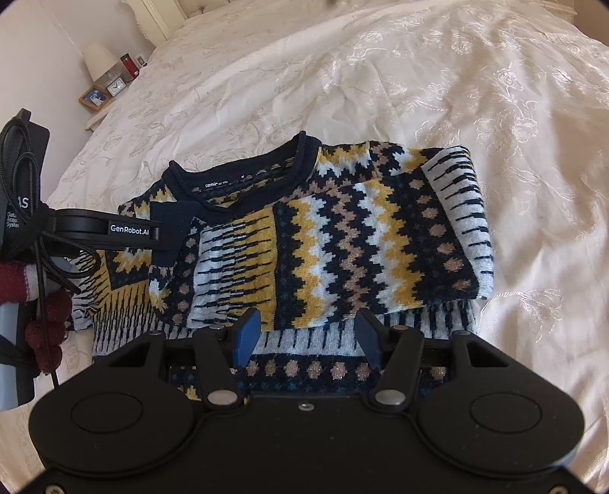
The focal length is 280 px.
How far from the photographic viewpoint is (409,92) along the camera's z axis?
30.4 cm

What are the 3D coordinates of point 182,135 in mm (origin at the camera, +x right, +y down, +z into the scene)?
(-207, -190, 410)

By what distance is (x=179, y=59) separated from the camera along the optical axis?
0.762 meters

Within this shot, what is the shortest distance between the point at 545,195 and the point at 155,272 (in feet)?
1.262

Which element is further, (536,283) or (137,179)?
(137,179)

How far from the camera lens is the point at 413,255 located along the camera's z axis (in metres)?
0.202

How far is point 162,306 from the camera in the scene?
9.89 inches

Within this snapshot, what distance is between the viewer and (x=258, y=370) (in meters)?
0.200

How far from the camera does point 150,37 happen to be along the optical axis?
110.9cm

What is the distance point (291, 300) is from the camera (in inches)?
8.58

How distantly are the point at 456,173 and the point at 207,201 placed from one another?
0.265 m

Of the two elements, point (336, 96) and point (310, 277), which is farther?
point (336, 96)

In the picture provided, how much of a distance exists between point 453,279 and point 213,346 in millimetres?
162

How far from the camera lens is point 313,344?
0.652 ft

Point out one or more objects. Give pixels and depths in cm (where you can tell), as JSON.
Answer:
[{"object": "sweater", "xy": [342, 235], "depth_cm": 23.2}, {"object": "cuff", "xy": [171, 216]}]

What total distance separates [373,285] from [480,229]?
0.297 feet

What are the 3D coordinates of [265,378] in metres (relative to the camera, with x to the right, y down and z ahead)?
(-0.031, 0.096, 0.194)

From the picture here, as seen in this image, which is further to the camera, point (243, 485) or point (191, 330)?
point (191, 330)
